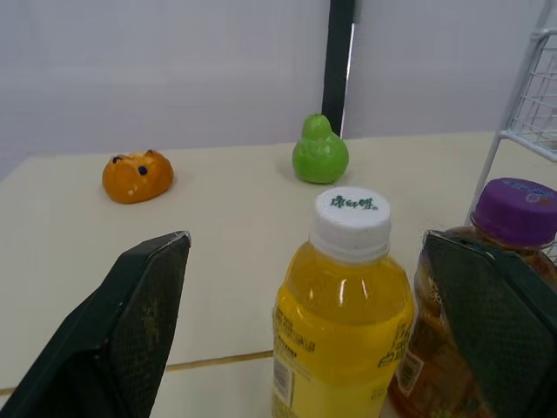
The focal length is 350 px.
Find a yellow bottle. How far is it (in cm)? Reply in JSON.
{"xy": [344, 314], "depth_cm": 12.3}
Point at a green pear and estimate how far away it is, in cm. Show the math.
Pixel: (319, 152)
Opposite edges: (310, 182), (331, 129)
Apparent span = sqrt((331 - 310)^2 + (182 - 129)^2) = 57 px
True span ≈ 7.2 cm
Distance = focal length * true span / apparent span = 350 * 7.2 / 57 = 44.2 cm
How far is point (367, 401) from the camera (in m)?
0.141
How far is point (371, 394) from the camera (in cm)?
13.8
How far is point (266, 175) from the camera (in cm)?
47.8
